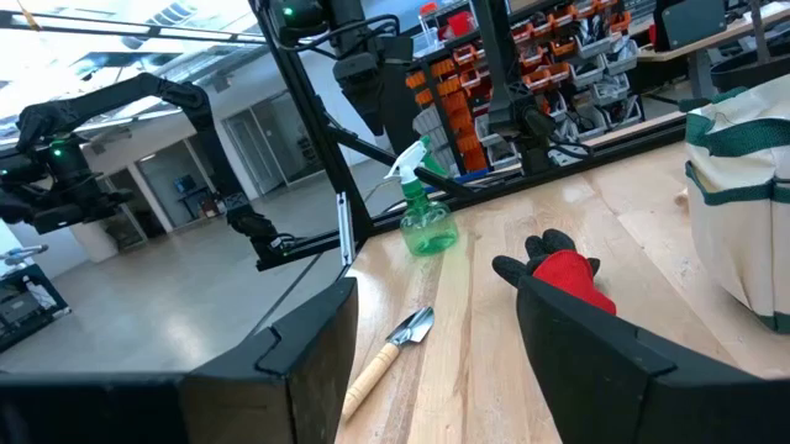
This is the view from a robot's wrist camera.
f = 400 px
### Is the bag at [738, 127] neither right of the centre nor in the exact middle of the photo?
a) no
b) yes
a) no

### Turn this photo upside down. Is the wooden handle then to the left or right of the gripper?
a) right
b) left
a) right

